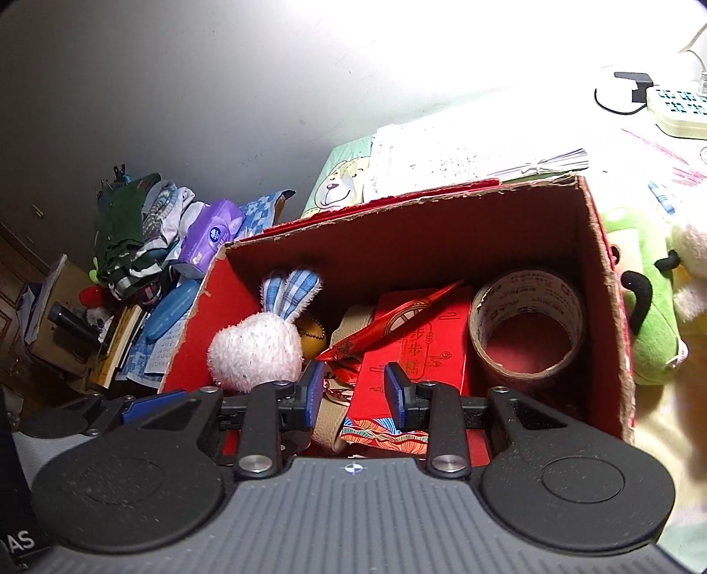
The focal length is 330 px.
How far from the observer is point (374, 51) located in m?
0.421

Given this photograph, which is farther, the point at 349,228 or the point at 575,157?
the point at 575,157

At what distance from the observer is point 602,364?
12.1 centimetres

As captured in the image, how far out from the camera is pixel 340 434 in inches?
8.39

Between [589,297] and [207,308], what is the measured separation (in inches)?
11.02

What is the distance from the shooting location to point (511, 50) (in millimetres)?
363

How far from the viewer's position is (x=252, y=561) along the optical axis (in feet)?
0.106

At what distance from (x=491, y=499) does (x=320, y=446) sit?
0.712 feet

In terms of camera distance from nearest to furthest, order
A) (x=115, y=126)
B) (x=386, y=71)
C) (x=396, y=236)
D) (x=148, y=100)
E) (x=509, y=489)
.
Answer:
(x=509, y=489)
(x=396, y=236)
(x=386, y=71)
(x=148, y=100)
(x=115, y=126)

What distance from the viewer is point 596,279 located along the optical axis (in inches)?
5.16

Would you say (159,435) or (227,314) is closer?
(159,435)

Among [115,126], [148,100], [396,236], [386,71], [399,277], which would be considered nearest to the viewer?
[396,236]

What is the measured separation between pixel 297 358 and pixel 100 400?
14.4cm

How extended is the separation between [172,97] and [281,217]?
38.2 centimetres

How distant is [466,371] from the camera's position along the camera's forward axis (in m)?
0.202

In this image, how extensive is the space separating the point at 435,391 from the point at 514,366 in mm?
165

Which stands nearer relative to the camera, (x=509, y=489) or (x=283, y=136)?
(x=509, y=489)

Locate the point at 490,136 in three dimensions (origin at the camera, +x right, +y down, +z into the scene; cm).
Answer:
(17.5, -19.5, 37.1)

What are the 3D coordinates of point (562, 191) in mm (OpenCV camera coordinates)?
(114, -52, 150)

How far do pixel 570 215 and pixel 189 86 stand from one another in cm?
67.3

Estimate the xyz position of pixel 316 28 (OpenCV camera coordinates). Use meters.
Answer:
(-0.061, -0.404, 0.398)

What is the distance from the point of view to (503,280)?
0.213 m

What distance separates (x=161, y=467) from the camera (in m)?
0.048
